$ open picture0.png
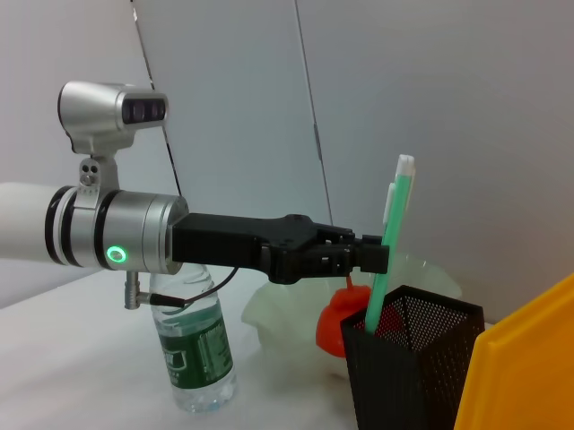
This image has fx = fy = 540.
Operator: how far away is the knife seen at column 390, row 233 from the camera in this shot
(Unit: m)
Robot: 0.399 metres
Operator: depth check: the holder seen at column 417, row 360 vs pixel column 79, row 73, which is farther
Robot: pixel column 79, row 73
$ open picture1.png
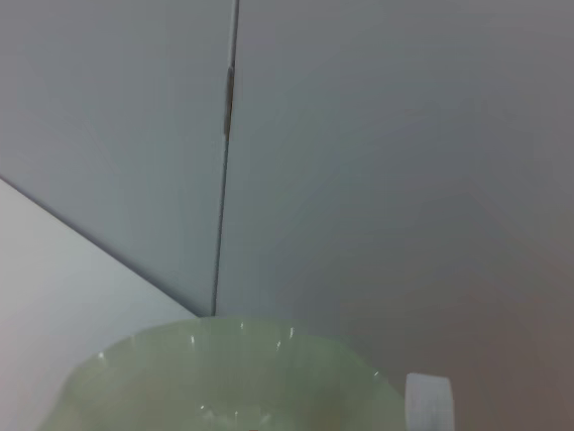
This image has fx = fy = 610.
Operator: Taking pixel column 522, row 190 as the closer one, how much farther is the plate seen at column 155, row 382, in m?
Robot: 0.083 metres
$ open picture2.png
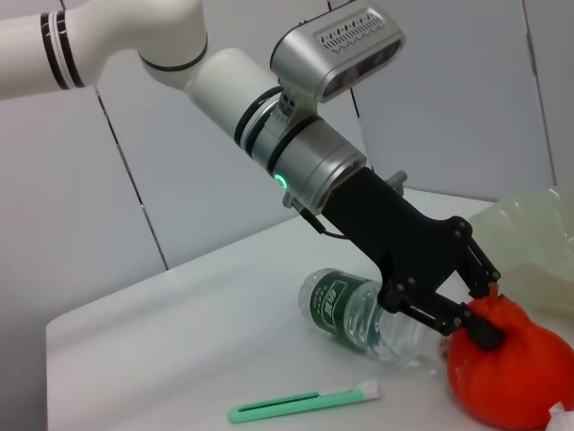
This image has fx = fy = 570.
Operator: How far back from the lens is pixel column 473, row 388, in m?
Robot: 0.371 metres
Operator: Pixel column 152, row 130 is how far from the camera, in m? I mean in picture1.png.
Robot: 0.488 metres
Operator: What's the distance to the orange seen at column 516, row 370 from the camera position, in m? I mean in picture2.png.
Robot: 0.354 metres
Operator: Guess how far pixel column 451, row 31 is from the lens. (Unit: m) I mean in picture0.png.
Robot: 0.504 metres
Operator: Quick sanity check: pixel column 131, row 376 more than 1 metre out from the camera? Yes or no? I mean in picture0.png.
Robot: no
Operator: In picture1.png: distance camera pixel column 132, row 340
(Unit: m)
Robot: 0.388 metres
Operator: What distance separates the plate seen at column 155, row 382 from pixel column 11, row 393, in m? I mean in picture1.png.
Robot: 0.108 metres
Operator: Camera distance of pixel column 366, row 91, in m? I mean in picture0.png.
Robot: 0.604 metres
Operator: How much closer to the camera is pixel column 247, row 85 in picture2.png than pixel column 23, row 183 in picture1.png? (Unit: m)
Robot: 0.230 metres
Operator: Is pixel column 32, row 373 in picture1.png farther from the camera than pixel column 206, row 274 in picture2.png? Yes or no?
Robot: no
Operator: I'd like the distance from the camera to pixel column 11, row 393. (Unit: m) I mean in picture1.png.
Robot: 0.418 metres
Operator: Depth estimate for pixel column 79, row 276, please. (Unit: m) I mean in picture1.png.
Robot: 0.545 metres
